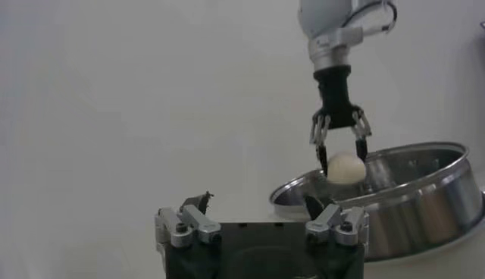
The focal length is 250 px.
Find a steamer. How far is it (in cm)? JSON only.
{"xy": [424, 199], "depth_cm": 26.5}
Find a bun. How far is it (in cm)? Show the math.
Location: (346, 168)
Opposite edges: (328, 168), (365, 168)
Apparent size = 365 − 328 = 37 px
True size ≈ 6.2 cm
Depth = focal length × true size ÷ apparent size = 250 × 6.2 ÷ 37 = 41.9 cm
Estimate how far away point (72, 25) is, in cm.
58.3
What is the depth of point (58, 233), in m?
0.597
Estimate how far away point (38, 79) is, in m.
0.573
